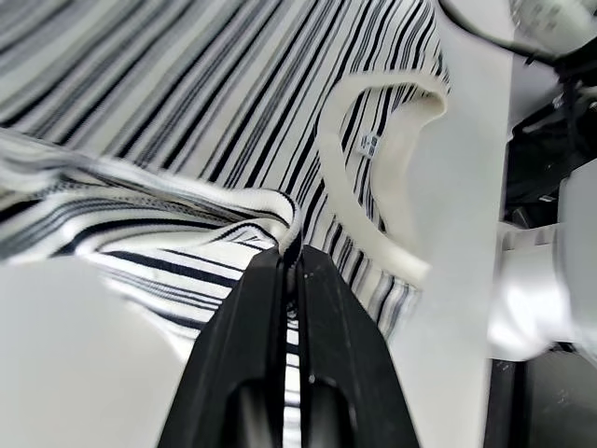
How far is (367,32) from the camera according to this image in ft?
0.73

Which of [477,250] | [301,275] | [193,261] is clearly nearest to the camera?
[301,275]

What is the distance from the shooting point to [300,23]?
19.5 centimetres

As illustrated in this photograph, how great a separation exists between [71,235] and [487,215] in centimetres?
28.3

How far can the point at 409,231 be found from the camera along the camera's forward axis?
7.41 inches

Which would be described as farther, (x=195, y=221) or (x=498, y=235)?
(x=498, y=235)

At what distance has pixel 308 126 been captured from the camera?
17.6cm

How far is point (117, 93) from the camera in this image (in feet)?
0.45

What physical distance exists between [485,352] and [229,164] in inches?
8.41

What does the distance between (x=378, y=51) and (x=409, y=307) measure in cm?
19.4

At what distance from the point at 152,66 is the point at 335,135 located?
0.11m

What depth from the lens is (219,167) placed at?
14.7cm

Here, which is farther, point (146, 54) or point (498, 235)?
point (498, 235)

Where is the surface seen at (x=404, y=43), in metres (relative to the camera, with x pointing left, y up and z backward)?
(-0.087, 0.165, -0.237)

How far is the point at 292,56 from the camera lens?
0.608 feet

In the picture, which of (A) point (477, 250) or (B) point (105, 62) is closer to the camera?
(B) point (105, 62)

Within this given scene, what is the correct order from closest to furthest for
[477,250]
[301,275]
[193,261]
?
[301,275] < [193,261] < [477,250]

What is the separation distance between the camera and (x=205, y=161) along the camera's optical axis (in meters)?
0.14

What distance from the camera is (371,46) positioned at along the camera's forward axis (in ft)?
0.72

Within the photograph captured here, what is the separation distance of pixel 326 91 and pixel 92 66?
13.0 centimetres

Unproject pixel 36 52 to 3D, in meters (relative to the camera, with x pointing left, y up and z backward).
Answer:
(0.119, 0.084, -0.123)

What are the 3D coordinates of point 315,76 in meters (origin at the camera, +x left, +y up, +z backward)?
(-0.010, 0.109, -0.189)

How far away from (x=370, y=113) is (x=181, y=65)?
0.401ft
